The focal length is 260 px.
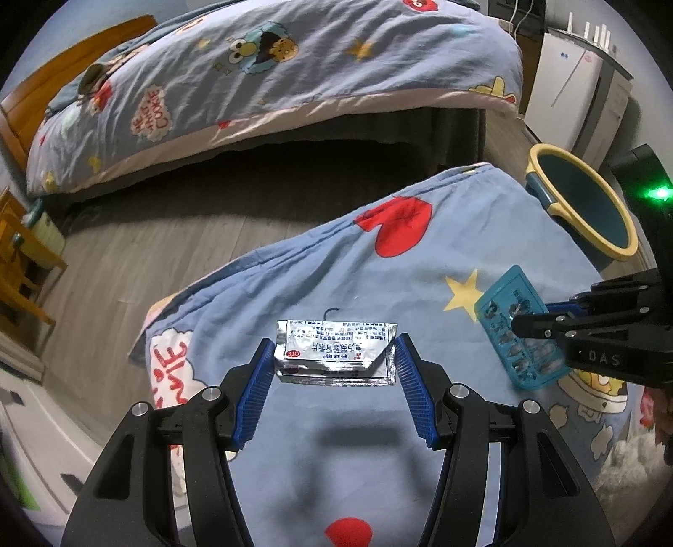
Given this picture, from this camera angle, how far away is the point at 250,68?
0.368 m

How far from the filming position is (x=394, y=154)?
2.310ft

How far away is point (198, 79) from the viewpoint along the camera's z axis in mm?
379

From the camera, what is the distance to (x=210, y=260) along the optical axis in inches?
21.92

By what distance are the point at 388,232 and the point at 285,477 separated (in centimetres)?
23.8

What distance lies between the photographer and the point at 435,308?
216mm

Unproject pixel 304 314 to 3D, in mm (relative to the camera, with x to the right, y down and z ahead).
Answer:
(-28, 31, 220)

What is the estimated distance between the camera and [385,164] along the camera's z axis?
68.1 cm

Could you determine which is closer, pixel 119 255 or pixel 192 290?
pixel 192 290

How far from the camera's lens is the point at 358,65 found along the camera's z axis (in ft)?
1.111

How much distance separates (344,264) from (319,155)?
0.605m

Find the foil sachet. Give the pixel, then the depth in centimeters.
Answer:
(335, 351), 11.3 centimeters

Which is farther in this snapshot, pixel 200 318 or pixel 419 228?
pixel 419 228

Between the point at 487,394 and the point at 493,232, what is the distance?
0.177m

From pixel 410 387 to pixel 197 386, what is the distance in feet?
0.581

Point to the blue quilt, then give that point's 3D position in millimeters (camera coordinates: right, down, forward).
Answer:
[421,295], at (76, 15, 223)

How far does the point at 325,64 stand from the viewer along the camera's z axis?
1.150 feet

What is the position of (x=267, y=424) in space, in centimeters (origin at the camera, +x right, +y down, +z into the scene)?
(-5.4, 11.3, 17.2)

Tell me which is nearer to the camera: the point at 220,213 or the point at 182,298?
the point at 182,298
